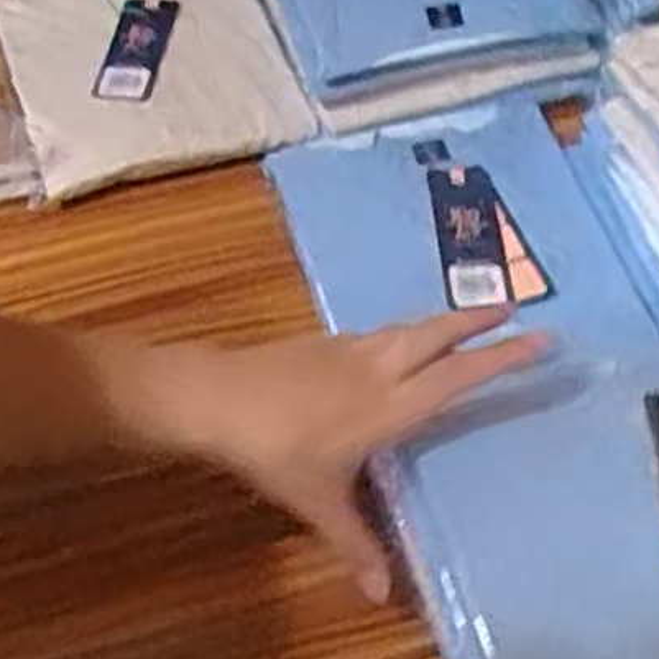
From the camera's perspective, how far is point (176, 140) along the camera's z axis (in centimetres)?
75.8

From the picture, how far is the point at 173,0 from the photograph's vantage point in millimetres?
841

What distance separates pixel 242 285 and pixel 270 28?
228 millimetres

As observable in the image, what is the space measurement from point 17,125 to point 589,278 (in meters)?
0.411

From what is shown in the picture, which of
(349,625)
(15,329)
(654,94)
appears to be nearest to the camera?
(15,329)

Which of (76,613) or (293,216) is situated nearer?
(76,613)

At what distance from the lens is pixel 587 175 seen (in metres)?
0.739

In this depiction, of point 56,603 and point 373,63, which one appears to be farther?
point 373,63

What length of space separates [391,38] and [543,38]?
4.41 inches

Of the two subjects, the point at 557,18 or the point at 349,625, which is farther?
the point at 557,18

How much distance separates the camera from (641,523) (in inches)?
21.48

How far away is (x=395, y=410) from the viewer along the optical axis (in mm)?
529

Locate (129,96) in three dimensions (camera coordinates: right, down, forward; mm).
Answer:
(-148, -173, 786)

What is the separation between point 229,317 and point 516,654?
0.299m

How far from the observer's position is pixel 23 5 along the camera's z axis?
0.837 metres

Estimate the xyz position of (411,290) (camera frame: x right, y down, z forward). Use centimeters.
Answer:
(5.3, -2.6, 70.5)

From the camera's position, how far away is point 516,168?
0.752 meters

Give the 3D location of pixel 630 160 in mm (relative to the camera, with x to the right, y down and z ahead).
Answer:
(196, -111, 713)

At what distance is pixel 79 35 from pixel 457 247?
0.347 m

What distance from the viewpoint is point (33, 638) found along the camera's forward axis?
587mm

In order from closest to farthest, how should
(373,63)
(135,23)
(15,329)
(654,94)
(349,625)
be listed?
(15,329) → (349,625) → (654,94) → (373,63) → (135,23)

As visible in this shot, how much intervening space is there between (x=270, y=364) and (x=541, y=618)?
0.602 feet

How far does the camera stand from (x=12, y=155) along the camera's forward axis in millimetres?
754
